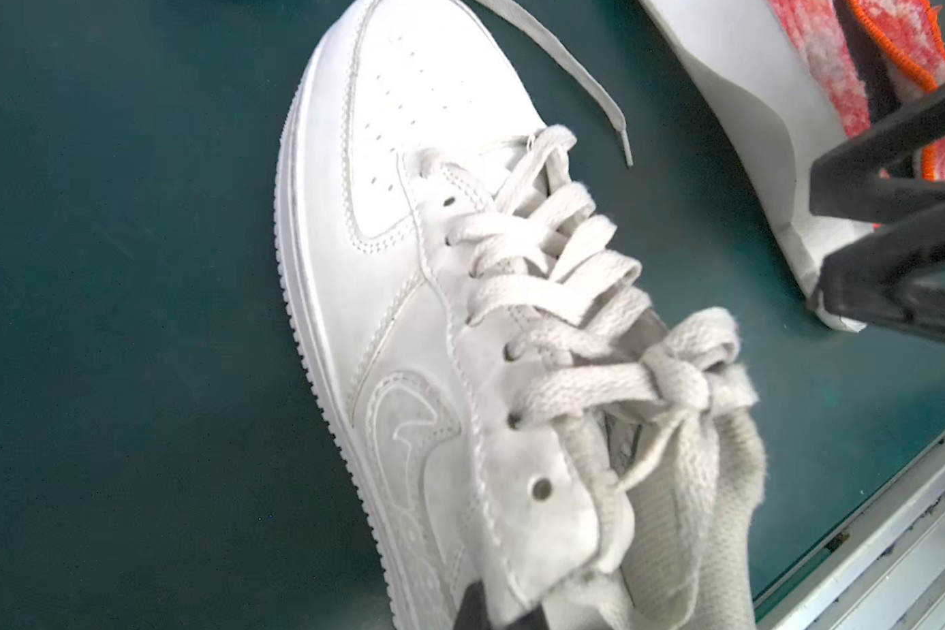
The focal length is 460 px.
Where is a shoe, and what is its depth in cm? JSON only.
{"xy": [488, 350], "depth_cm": 11.5}
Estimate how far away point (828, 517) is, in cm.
23.5
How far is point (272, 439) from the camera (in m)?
0.17
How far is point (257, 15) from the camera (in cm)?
19.6
